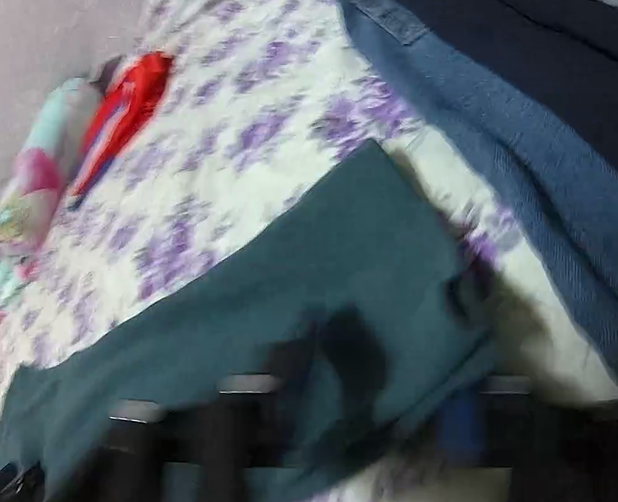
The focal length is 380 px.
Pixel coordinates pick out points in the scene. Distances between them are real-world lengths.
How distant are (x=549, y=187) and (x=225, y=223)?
0.17 m

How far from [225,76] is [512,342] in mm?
338

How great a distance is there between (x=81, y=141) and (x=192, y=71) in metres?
0.40

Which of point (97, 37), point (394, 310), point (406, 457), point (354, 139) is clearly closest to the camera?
point (406, 457)

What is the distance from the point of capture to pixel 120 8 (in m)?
0.58

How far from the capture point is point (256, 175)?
212mm

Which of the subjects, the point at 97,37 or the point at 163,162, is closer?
the point at 163,162

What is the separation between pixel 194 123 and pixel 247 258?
0.20 meters

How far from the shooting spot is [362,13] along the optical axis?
0.20 metres

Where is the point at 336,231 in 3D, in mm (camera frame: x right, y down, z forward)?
(11, -7, 149)

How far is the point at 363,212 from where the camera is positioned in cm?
14.4

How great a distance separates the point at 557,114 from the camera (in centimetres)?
8.4

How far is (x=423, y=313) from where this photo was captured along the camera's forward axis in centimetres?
11.2

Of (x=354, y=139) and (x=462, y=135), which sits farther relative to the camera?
(x=354, y=139)

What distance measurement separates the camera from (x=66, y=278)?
1.311 ft

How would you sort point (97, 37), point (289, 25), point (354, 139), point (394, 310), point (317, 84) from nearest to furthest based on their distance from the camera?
point (394, 310)
point (354, 139)
point (317, 84)
point (289, 25)
point (97, 37)

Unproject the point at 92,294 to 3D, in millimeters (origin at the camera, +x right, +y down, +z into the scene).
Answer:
(-199, 43, 305)

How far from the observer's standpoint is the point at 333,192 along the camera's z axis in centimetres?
15.7

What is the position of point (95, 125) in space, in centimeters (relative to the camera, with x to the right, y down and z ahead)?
(-38.3, -20.4, 56.3)

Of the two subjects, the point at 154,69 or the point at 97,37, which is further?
the point at 97,37

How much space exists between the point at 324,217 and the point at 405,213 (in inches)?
1.45

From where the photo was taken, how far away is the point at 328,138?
0.18 m
